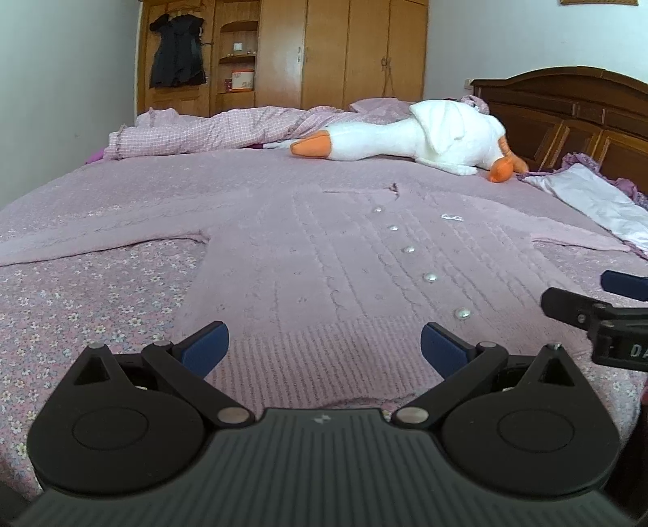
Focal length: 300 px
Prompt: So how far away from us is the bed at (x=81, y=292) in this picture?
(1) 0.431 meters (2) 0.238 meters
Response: (2) 0.238 meters

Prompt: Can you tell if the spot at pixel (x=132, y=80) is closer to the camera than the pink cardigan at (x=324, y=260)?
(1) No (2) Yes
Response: (1) No

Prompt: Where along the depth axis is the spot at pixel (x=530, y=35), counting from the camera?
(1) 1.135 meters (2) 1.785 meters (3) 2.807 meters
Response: (1) 1.135 meters

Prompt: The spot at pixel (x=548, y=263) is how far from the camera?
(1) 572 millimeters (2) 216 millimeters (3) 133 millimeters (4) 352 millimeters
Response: (4) 352 millimeters

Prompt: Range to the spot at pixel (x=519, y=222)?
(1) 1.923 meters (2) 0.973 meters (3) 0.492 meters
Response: (3) 0.492 meters

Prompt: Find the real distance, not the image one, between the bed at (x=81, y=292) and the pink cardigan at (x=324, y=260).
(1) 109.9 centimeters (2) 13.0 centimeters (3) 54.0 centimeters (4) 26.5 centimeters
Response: (4) 26.5 centimeters

